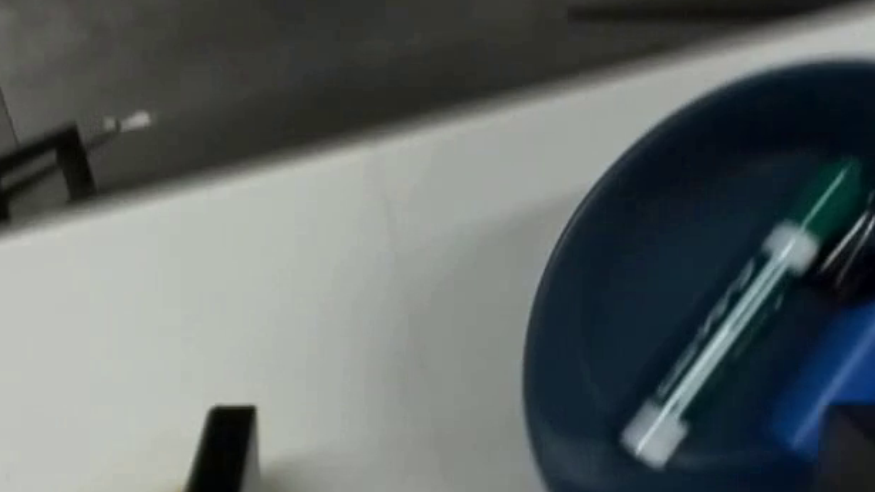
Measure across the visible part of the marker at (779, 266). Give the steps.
True span ≈ 12.3 cm
Edges: (634, 454), (859, 164)
Span in pixels = √((859 - 634)² + (454 - 164)²) = 367 px
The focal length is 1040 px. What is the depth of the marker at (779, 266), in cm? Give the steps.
Depth = focal length · true span / span in pixels = 1040 · 12.3 / 367 = 34.9 cm
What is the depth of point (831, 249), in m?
0.36
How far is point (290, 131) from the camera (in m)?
1.21
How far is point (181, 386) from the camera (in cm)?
37.8
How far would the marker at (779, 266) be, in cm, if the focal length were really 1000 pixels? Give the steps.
Depth = focal length · true span / span in pixels = 1000 · 12.3 / 367 = 33.5 cm
